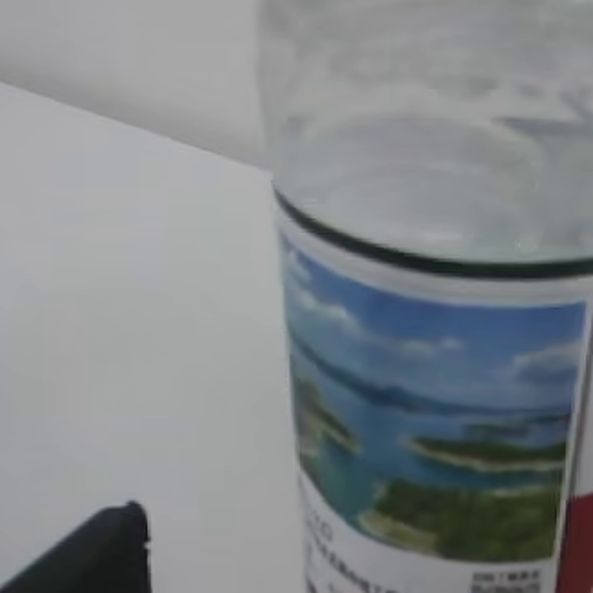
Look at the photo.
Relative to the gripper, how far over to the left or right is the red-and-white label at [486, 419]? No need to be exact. 1 cm to the right.
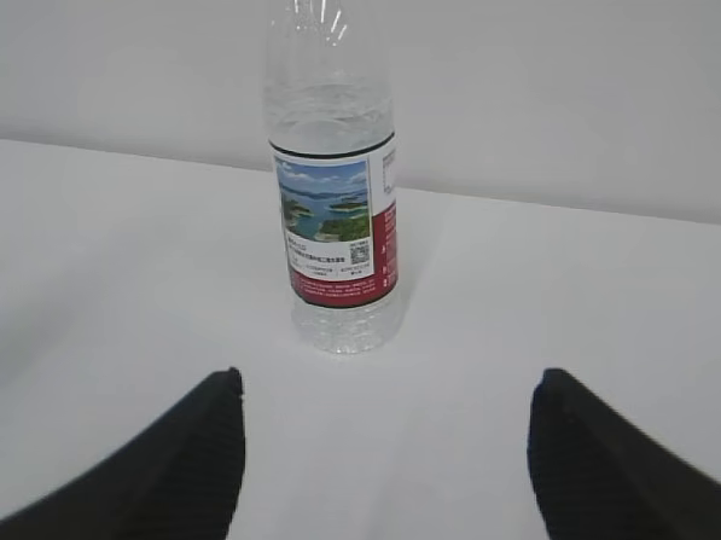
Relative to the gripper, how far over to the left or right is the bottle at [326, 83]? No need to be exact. 2 cm to the left.
